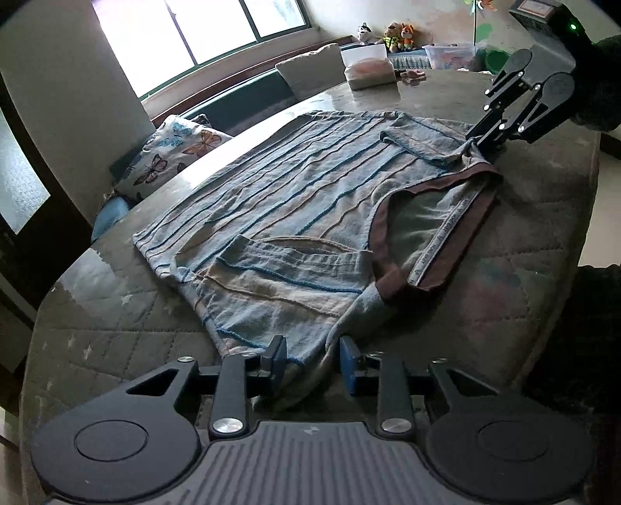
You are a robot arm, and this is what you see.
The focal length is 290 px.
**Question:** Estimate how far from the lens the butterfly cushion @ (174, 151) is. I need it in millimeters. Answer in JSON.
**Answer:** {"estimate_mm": 1351}

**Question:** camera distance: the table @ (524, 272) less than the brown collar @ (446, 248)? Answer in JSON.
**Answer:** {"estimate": true}

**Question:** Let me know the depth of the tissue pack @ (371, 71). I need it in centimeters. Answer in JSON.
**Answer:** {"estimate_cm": 56.7}

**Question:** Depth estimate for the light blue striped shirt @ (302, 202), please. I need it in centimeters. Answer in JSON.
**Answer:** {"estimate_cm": 29.6}

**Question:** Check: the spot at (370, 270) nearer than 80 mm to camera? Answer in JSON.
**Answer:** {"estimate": false}

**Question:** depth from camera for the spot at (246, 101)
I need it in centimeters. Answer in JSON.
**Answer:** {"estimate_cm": 167.9}

